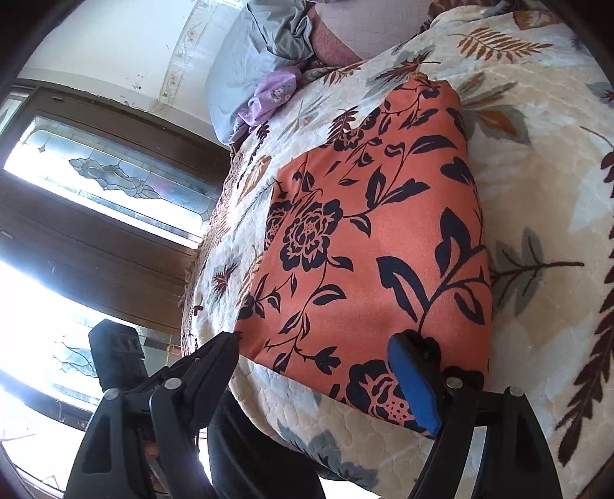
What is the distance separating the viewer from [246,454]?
0.789ft

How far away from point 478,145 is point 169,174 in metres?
1.239

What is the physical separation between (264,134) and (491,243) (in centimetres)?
68.1

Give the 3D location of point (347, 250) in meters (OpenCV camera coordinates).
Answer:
(0.025, -0.014, 0.167)

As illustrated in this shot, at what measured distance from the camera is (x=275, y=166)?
465mm

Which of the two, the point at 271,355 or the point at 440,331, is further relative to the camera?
the point at 271,355

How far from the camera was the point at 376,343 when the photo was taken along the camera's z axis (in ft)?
0.414

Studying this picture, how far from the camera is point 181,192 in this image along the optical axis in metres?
1.009

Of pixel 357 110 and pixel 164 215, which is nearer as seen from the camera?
pixel 357 110

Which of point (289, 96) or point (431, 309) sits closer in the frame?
point (431, 309)

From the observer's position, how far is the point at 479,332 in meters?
0.084

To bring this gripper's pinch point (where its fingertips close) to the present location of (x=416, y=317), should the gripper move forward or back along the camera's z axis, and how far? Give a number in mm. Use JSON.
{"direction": "back", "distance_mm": 22}

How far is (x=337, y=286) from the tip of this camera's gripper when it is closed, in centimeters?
4.6

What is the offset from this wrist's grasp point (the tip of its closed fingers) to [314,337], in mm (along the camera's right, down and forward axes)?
(1, 12, 36)

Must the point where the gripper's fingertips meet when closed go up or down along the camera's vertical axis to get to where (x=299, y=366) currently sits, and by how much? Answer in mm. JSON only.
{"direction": "down", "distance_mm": 36}

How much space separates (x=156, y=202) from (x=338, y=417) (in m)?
1.163

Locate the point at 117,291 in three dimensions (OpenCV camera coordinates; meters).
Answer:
(-0.844, 0.090, 0.766)

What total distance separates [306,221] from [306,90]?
492mm

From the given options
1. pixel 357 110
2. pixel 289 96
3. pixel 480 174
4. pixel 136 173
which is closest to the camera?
pixel 480 174

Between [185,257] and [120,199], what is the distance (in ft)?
1.480

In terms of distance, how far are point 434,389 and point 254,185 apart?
0.562 m

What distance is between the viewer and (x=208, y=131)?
1.057 m

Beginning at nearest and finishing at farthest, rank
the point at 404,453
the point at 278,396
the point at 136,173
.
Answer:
the point at 404,453 → the point at 278,396 → the point at 136,173

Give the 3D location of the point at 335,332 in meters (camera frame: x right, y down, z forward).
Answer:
(0.015, 0.041, 0.152)

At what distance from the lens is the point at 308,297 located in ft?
0.609

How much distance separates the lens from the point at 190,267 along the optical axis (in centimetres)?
70.9

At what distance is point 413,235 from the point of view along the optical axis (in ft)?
0.391
